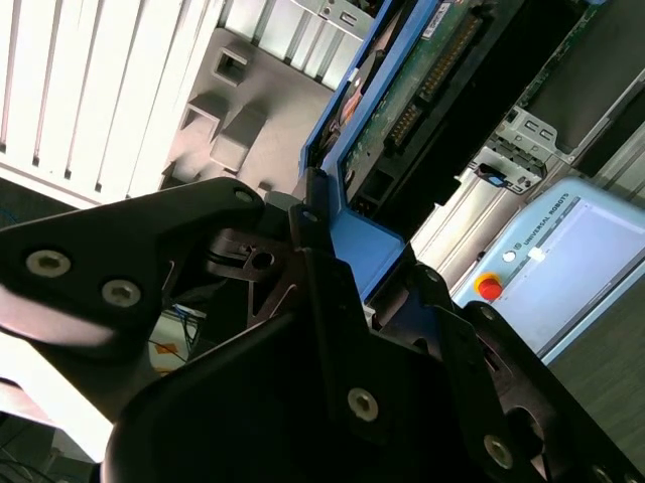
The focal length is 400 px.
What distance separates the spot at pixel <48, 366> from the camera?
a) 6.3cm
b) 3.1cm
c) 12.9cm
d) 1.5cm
a)
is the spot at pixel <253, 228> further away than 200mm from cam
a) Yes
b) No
b)
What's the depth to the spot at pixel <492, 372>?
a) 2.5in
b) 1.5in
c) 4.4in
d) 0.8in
c)
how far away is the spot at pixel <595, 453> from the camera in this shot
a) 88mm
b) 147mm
a)
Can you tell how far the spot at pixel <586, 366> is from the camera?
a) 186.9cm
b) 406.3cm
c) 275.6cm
a)
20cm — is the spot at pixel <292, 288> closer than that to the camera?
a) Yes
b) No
a)
